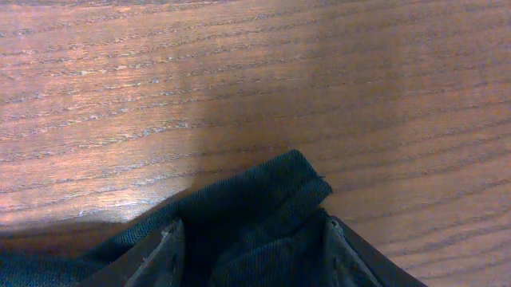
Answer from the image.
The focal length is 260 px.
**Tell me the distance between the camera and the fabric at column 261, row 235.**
9.6 centimeters

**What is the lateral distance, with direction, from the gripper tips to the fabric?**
right: 0.3 centimeters

